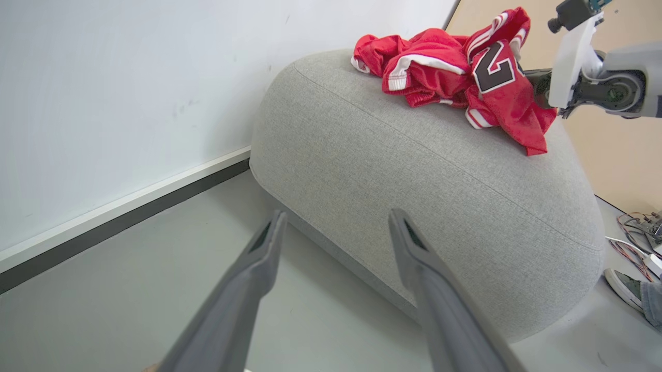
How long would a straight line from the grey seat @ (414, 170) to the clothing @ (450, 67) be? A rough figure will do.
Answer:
About 13 cm, straight-line.
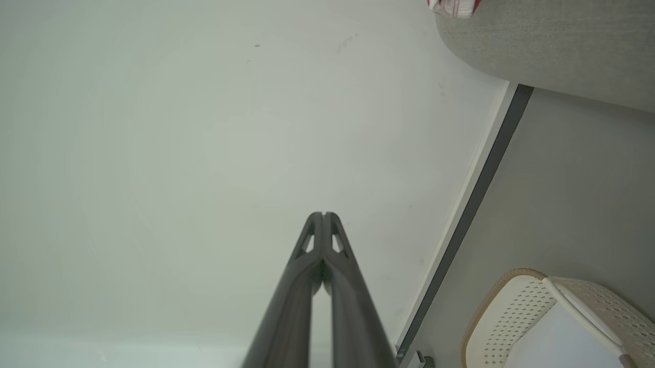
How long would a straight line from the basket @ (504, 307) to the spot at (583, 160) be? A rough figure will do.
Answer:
About 30 cm, straight-line.
